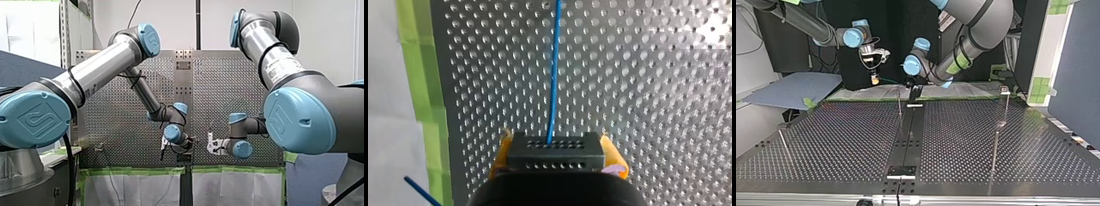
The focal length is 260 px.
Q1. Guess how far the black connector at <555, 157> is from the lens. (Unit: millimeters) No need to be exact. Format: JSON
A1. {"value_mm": 108}

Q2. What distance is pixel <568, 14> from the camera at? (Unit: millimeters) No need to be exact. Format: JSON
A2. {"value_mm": 312}

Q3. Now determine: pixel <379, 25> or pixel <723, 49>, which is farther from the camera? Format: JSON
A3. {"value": "pixel <379, 25>"}

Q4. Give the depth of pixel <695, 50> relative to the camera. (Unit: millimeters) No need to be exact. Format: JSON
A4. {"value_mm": 301}

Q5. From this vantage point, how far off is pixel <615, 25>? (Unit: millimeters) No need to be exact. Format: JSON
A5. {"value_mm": 307}

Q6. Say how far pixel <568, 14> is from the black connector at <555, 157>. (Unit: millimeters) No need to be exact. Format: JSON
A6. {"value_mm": 246}

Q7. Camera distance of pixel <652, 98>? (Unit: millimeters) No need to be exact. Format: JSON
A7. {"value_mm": 326}

